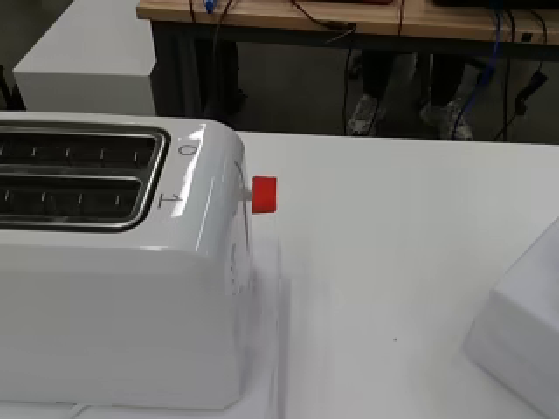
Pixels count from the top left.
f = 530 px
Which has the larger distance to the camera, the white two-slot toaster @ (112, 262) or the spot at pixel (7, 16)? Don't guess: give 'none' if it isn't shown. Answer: the spot at pixel (7, 16)
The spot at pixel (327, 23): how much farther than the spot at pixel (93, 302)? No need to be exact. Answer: 36 inches
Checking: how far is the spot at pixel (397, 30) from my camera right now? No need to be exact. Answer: 50 inches
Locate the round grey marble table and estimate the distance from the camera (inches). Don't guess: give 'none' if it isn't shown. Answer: none
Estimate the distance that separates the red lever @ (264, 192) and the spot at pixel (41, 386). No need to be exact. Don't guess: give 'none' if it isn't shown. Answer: 10 inches
